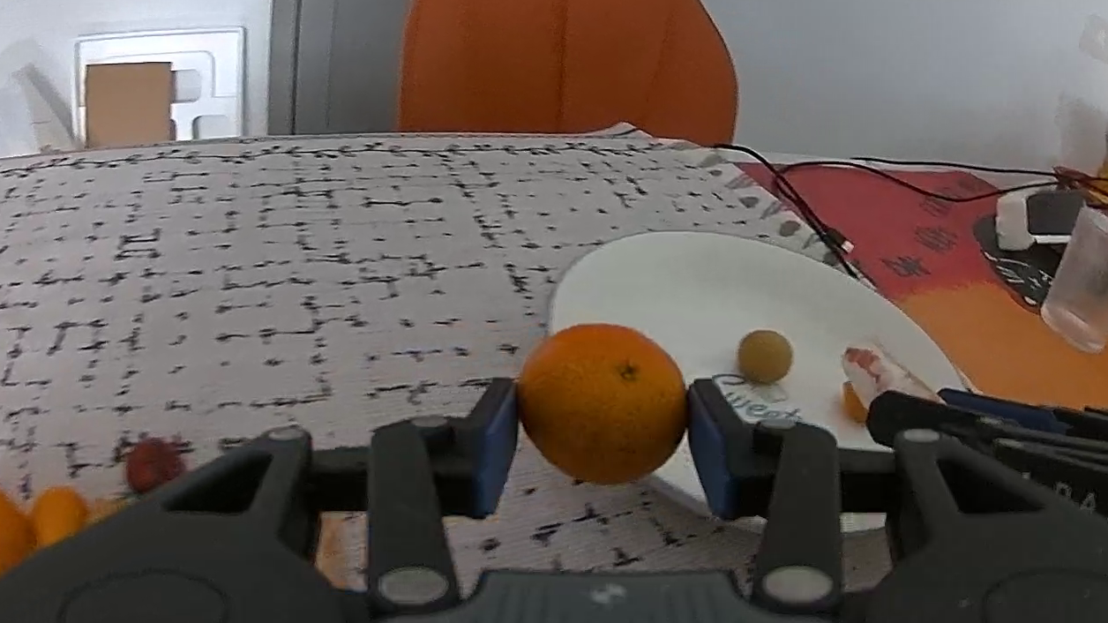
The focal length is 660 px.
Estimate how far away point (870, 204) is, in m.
0.609
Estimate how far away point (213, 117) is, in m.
1.443
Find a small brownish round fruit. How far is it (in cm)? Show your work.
Location: (766, 356)
Opposite edges: (736, 358), (793, 358)
Size in the image = 793 - 736 = 57 px
Physical size ≈ 2.9 cm
Distance = focal length × physical size / size in the image = 660 × 2.9 / 57 = 33.6 cm
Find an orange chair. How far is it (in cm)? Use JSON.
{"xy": [565, 38], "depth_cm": 82.7}
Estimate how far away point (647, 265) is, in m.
0.345
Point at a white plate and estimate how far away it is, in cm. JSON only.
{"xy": [702, 276], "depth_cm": 35.8}
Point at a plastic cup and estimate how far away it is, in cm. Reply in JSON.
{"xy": [1099, 281], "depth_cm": 42.2}
